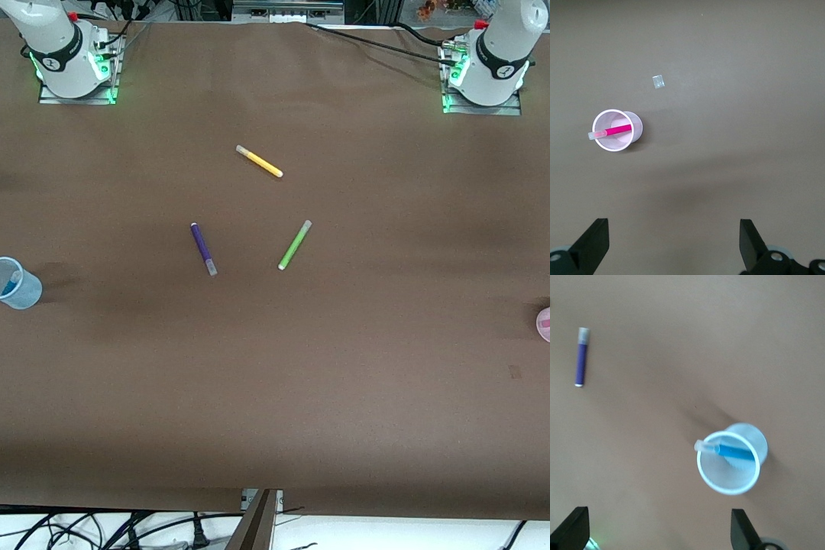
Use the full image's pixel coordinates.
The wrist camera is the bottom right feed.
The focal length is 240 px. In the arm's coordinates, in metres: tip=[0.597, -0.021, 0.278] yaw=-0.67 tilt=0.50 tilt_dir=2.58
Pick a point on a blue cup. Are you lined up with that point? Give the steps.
Blue cup: pixel (727, 488)
Going straight down, the gripper lands at: (749, 435)
Gap right in the picture ≈ -0.011 m
Gap up in the picture ≈ -0.064 m
Picture right, in the arm's axes = (cos(yaw), sin(yaw)) = (cos(-0.67), sin(-0.67)) = (0.784, -0.621)
Picture up, in the arm's axes = (-sin(yaw), cos(yaw)) = (0.621, 0.784)
Move = gap right * picture right + gap up * picture up = -0.011 * (0.784, -0.621) + (-0.064) * (0.621, 0.784) = (-0.048, -0.043) m
Target = tip + move = (0.597, -0.021) + (-0.048, -0.043) = (0.549, -0.064) m
Distance to move = sqrt((-0.048)^2 + (-0.043)^2) = 0.064 m
Lined up (within 0.02 m)? 0.064 >= 0.02, so no
